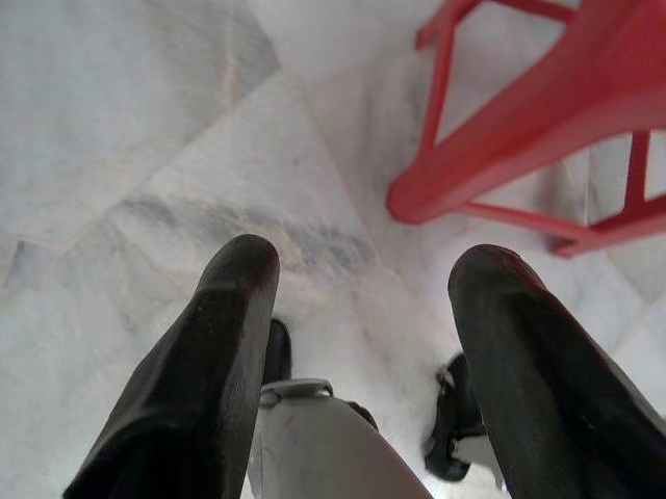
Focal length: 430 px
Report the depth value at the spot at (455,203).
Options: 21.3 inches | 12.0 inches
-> 21.3 inches
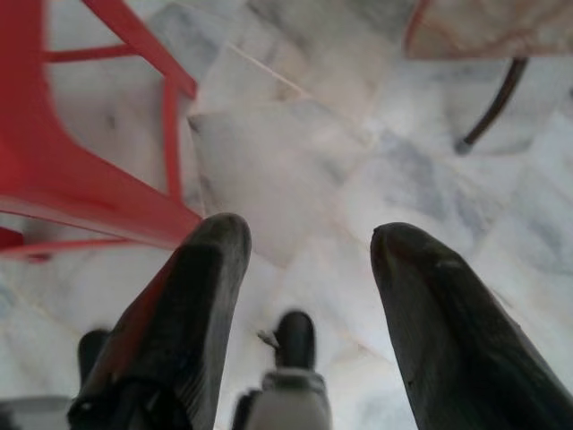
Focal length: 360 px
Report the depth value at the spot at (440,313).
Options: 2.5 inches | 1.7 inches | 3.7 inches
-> 2.5 inches
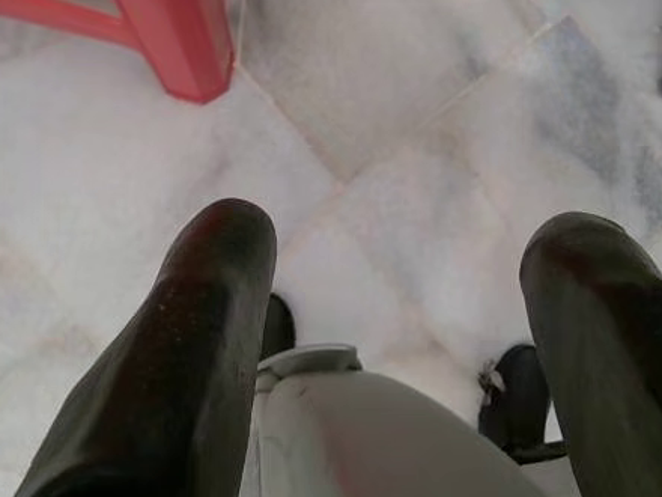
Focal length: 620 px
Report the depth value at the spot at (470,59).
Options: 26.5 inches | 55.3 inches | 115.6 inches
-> 26.5 inches
